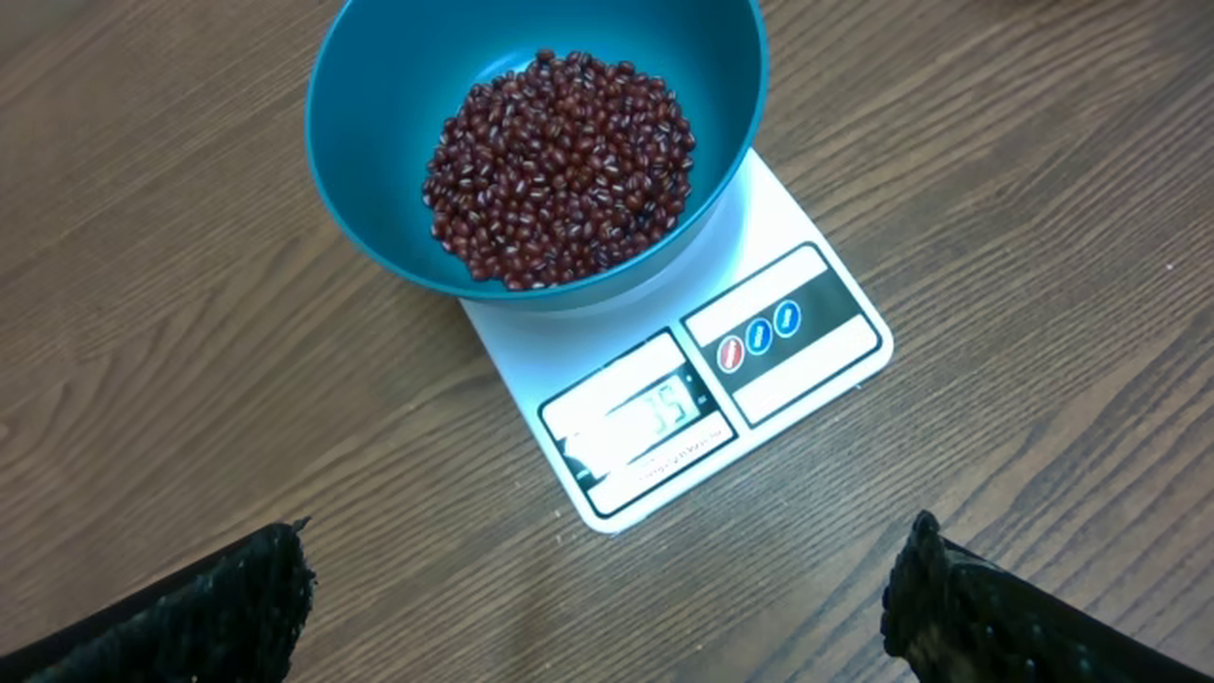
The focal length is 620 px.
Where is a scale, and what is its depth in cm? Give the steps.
Position in the image: (659, 378)
Endpoints: (527, 425), (832, 251)
Span in the image = √((832 - 527)² + (425 - 251)²) = 351 px
Physical span ≈ 15.3 cm
Distance = focal length · physical span / span in the image = 620 · 15.3 / 351 = 27.0 cm
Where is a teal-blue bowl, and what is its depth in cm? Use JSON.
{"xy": [410, 50], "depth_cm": 26.1}
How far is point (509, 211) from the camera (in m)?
0.26
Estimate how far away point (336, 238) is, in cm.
32.9
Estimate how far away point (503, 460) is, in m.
0.28
